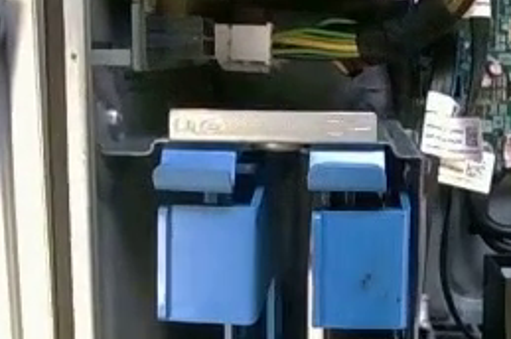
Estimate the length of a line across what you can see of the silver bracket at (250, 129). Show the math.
Actual size ≈ 4.5 cm
Edge pixels: (168, 128), (377, 131)
Apparent size = √((377 − 168)² + (131 − 128)²) = 209 px
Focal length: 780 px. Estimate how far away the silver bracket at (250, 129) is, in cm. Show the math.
Distance = focal length × actual size ÷ apparent size = 780 × 4.5 ÷ 209 = 16.8 cm
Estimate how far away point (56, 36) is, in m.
0.328
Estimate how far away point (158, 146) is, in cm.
16.9
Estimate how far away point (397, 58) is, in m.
0.235
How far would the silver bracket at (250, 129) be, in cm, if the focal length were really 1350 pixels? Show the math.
Distance = focal length × actual size ÷ apparent size = 1350 × 4.5 ÷ 209 = 29.1 cm
